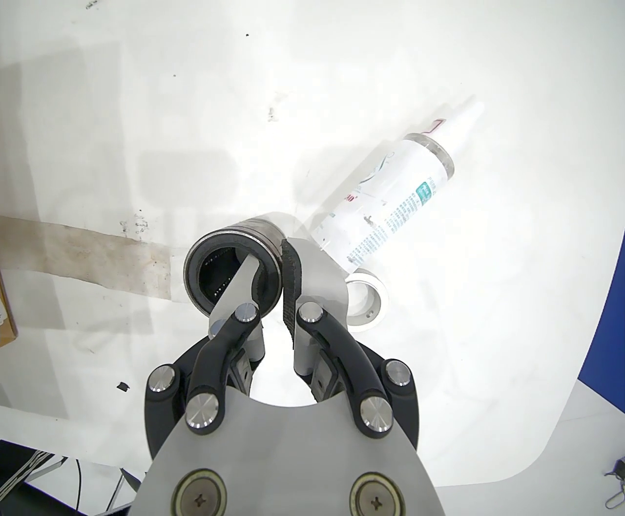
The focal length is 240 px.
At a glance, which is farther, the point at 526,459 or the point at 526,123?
the point at 526,459

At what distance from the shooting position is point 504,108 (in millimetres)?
154

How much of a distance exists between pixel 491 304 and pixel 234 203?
0.750 feet

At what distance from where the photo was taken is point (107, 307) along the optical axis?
0.206 m

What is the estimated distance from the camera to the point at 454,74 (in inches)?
5.98

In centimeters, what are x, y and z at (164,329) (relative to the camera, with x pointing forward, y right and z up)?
(20.8, -11.9, -6.9)

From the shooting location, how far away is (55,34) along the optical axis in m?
0.157

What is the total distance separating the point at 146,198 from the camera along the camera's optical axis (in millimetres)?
183

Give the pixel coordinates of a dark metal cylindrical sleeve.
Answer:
(234, 266)

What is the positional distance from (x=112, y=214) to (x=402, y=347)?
0.266m

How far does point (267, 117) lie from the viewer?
0.544 feet

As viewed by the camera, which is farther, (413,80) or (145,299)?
(145,299)

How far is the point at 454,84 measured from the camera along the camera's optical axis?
15.3 centimetres

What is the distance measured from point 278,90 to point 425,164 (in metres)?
0.112

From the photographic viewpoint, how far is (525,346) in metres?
0.197

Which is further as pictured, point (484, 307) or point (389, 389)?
point (484, 307)

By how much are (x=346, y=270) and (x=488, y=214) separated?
125 mm

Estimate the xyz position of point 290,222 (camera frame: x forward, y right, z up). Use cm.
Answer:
(18.2, -0.7, 2.2)
